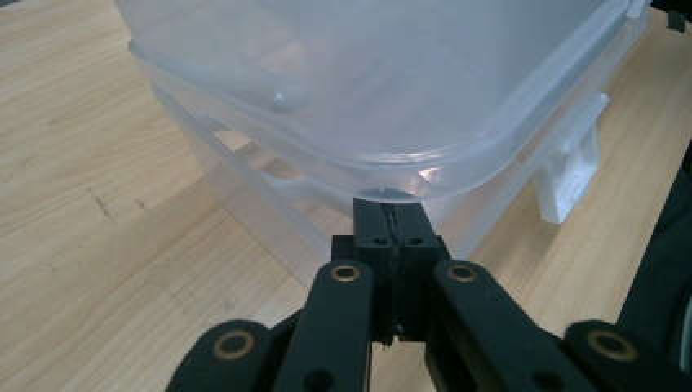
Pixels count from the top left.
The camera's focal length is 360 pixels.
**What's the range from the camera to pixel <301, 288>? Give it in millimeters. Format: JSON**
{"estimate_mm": 234}

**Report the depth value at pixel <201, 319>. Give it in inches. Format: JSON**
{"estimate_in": 8.6}

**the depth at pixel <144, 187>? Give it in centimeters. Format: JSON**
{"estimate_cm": 26.5}

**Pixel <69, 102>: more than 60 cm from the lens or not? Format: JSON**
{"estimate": false}

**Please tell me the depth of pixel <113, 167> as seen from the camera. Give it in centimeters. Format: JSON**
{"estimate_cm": 27.1}

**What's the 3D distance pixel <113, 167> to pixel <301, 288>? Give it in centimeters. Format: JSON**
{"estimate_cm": 17.5}

